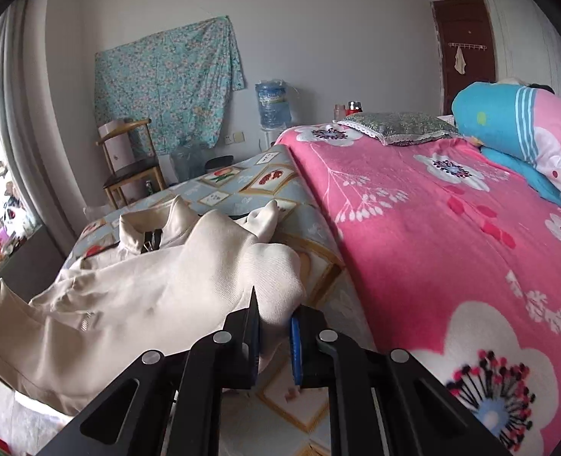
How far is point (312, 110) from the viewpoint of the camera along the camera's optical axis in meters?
1.926

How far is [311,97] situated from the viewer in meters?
1.862

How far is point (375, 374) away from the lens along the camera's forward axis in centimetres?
6.2

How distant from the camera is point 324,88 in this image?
1834mm

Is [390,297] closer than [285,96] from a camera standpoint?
Yes

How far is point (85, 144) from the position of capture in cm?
130.2

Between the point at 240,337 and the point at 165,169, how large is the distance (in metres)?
2.105

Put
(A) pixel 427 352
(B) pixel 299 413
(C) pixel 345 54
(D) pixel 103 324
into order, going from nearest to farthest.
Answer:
1. (B) pixel 299 413
2. (A) pixel 427 352
3. (D) pixel 103 324
4. (C) pixel 345 54

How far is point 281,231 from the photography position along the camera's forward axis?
349 mm

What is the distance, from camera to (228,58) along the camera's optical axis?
5.046 feet

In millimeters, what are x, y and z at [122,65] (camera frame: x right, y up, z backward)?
(-1331, 1411, -1286)

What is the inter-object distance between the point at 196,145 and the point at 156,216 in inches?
61.80

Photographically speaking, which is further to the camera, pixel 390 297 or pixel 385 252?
pixel 385 252

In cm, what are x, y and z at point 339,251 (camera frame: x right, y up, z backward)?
(8.6, -3.4, -33.0)

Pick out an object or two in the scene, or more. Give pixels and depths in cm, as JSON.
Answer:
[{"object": "pink floral quilt", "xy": [428, 250], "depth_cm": 24.8}, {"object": "bed", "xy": [408, 220], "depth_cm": 30.4}]

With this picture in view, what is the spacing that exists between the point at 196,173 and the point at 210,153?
229 mm

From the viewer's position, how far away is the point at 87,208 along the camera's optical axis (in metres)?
1.234

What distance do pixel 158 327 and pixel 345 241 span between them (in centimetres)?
27.6
